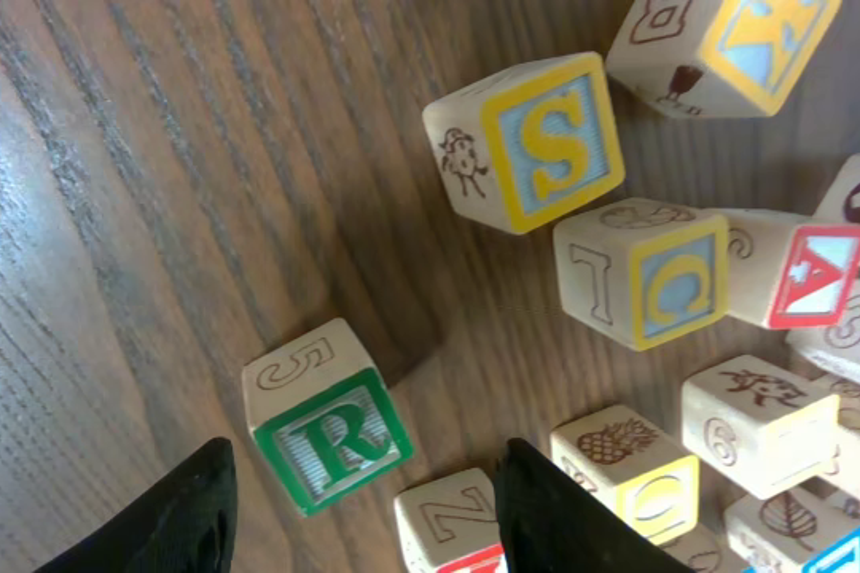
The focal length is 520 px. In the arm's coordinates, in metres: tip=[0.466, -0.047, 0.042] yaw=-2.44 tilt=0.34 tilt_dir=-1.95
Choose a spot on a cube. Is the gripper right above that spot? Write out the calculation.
Cube: at (324, 422)
Spot straight below the gripper: (332, 418)
Gap right in the picture ≈ -0.002 m
Gap up in the picture ≈ -0.001 m
Picture right, in the arm's axes = (cos(yaw), sin(yaw)) = (cos(-2.44), sin(-2.44)) = (-0.764, -0.645)
Picture up, in the arm's axes = (-sin(yaw), cos(yaw)) = (0.645, -0.764)
Move = gap right × picture right + gap up × picture up = -0.002 × (-0.764, -0.645) + (-0.001) × (0.645, -0.764) = (0.001, 0.002) m
Goal = tip + move = (0.466, -0.047) + (0.001, 0.002) = (0.467, -0.045) m
Length of the move = √(0.001² + 0.002²) = 0.002 m
Lined up (within 0.02 m)? 0.002 < 0.02, so yes
